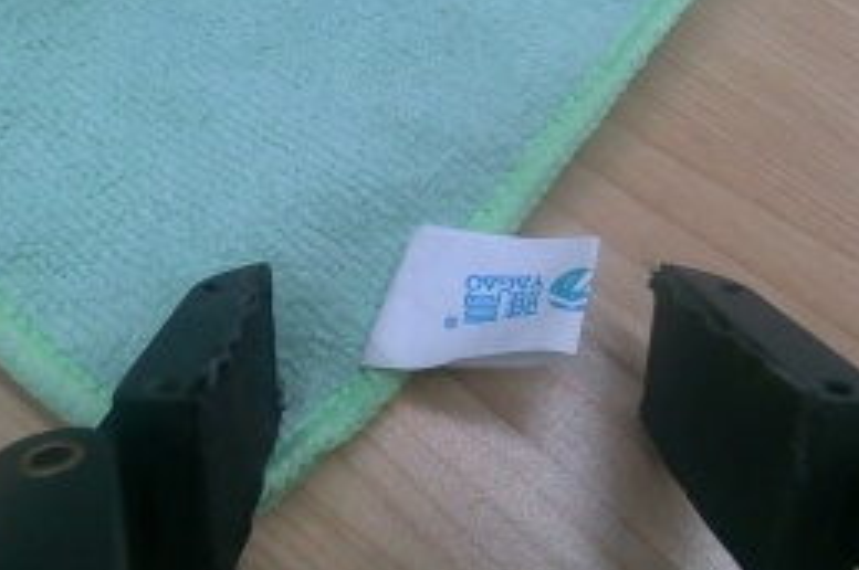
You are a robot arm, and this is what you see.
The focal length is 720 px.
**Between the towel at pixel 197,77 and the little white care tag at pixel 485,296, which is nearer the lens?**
In this photo, of the little white care tag at pixel 485,296 and the towel at pixel 197,77, the one closer to the camera is the little white care tag.

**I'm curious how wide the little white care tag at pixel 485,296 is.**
The estimated width of the little white care tag at pixel 485,296 is 0.026m.

